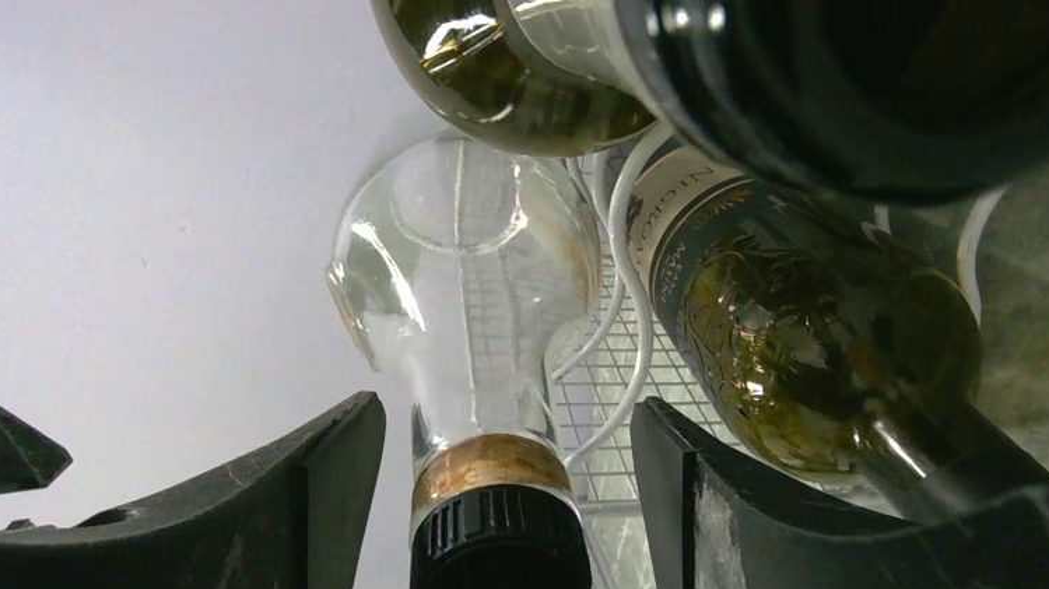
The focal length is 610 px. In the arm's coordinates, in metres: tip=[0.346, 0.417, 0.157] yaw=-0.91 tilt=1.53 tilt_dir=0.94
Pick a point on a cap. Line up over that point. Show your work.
Cap: at (501, 563)
Spot straight below the gripper: (818, 421)
Gap right in the picture ≈ 0.044 m (as if seen from straight overhead; perspective puts the point's pixel left of the landing spot)
Gap up in the picture ≈ -0.038 m
Picture right, in the arm's axes = (cos(yaw), sin(yaw)) = (cos(-0.91), sin(-0.91)) = (0.614, -0.790)
Picture up, in the arm's axes = (-sin(yaw), cos(yaw)) = (0.790, 0.614)
Move = gap right · picture right + gap up · picture up = 0.044 · (0.614, -0.790) + (-0.038) · (0.790, 0.614) = (-0.003, -0.058) m
New position = tip + move = (0.346, 0.417) + (-0.003, -0.058) = (0.343, 0.359) m
Length of the move = √((-0.003)² + (-0.058)²) = 0.058 m
Lined up before moving (within 0.02 m)? 0.058 ≥ 0.02, so no
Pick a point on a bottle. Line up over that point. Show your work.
Bottle: at (465, 273)
Spot straight below the gripper: (818, 421)
Gap right in the picture ≈ 0.003 m
Gap up in the picture ≈ 0.035 m
Picture right, in the arm's axes = (cos(yaw), sin(yaw)) = (cos(-0.91), sin(-0.91)) = (0.614, -0.790)
Picture up, in the arm's axes = (-sin(yaw), cos(yaw)) = (0.790, 0.614)
Move = gap right · picture right + gap up · picture up = 0.003 · (0.614, -0.790) + 0.035 · (0.790, 0.614) = (0.029, 0.019) m
New position = tip + move = (0.346, 0.417) + (0.029, 0.019) = (0.375, 0.436) m
Length of the move = √(0.029² + 0.019²) = 0.035 m
Lined up before moving (within 0.02 m)? 0.035 ≥ 0.02, so no
